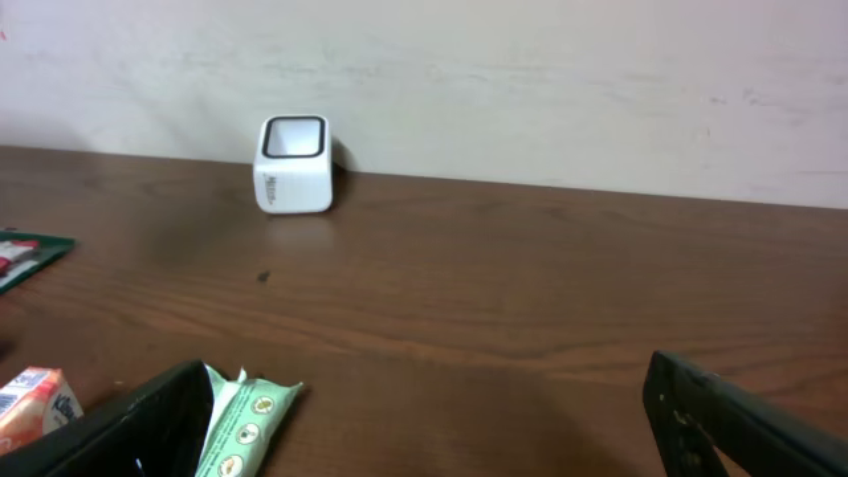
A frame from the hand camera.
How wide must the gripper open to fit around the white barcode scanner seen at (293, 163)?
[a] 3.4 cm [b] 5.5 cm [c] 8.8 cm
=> c
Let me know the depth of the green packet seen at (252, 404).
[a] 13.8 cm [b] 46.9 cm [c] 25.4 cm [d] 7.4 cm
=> c
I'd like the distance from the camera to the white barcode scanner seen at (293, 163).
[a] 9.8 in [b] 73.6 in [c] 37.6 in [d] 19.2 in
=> d
